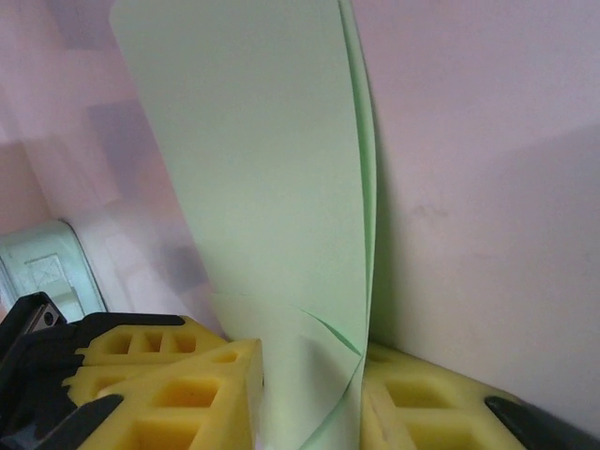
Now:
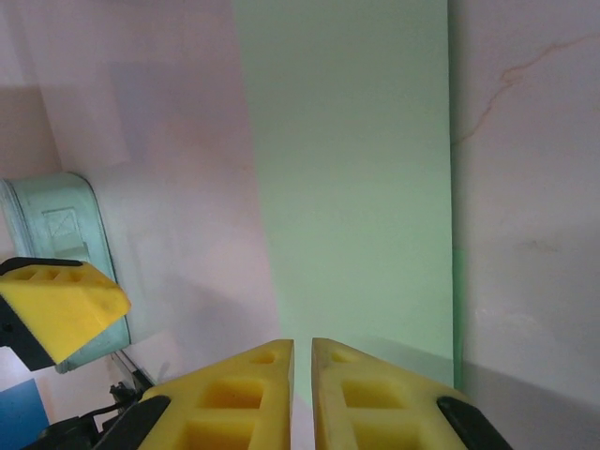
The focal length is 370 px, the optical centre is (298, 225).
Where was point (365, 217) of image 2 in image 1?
[263, 214]
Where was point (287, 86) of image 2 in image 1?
[169, 82]
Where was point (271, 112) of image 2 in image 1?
[165, 115]
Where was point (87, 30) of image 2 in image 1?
[32, 73]
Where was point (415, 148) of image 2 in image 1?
[284, 119]
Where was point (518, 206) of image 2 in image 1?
[394, 165]
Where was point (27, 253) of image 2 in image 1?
[14, 306]
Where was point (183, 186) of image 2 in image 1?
[128, 213]
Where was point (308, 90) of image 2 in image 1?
[186, 81]
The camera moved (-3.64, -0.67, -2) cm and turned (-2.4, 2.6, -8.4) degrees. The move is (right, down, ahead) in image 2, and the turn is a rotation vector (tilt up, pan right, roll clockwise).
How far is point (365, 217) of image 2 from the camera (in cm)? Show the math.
In image 1: (263, 214)
Lens distortion: small
Corrected for the turn = (263, 214) rotated by (2.4, -2.6, 8.4) degrees = (249, 192)
Parallax in x = 249 − 365 = -116 px
Pixels from centre = 249 − 298 = -49 px
Depth = (focal length × move right − pixels from centre × move ahead) / parallax = (370 × (-3.64) − (-49) × (-2)) / (-116) = (-1346.8 − 98) / (-116) = -1444.8 / (-116) = 12.5 cm
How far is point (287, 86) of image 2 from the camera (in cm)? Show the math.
In image 1: (169, 82)
Lens distortion: small
Corrected for the turn = (169, 82) rotated by (2.4, -2.6, 8.4) degrees = (172, 42)
Parallax in x = 172 − 287 = -115 px
Pixels from centre = 172 − 298 = -126 px
Depth = (focal length × move right − pixels from centre × move ahead) / parallax = (370 × (-3.64) − (-126) × (-2)) / (-115) = (-1346.8 − 252) / (-115) = -1598.8 / (-115) = 13.9 cm
